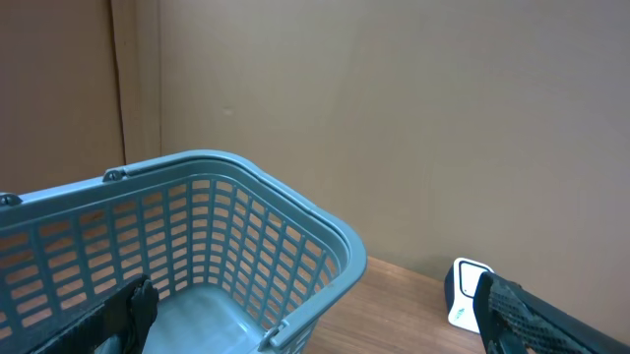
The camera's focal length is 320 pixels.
Q1. Operator check: the basket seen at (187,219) left or right of TCP?
(1) right (2) left
A1. (2) left

Q2. What's the distance from my viewpoint to the basket?
(1) 0.835 m (2) 0.281 m (3) 0.484 m (4) 1.439 m
A2. (3) 0.484 m

